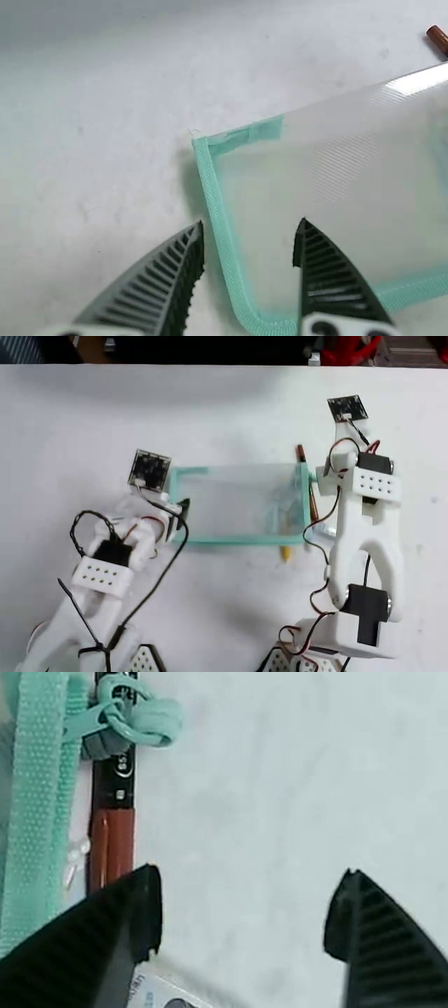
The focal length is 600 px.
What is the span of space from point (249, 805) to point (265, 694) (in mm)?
36

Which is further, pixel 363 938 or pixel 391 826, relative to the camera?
pixel 391 826

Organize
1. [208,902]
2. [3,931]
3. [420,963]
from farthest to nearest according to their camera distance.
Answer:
[208,902]
[3,931]
[420,963]

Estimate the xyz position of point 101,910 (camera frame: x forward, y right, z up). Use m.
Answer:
(0.122, -0.025, -0.014)

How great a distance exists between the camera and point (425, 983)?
0.099 meters

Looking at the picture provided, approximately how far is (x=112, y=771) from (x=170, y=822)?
2.6 centimetres

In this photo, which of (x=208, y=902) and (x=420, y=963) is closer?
(x=420, y=963)

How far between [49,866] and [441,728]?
0.134 m

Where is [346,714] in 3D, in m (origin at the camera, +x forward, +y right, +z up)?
(0.194, 0.039, 0.041)

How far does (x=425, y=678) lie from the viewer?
7.74 inches

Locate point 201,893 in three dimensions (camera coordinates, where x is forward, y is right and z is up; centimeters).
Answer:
(19.6, -0.7, -1.7)

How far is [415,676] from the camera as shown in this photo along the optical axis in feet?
0.643

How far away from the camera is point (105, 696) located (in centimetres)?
15.9

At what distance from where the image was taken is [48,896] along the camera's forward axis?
0.145 meters

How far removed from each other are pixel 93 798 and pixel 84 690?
0.044 m

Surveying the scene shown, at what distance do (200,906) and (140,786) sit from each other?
0.044m

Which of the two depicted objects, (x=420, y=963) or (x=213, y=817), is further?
(x=213, y=817)

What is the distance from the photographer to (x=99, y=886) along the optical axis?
0.184 meters

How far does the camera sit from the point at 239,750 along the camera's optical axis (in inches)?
7.52

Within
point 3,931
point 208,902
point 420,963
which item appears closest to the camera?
point 420,963

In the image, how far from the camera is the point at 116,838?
0.595 feet

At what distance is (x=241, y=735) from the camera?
190 mm
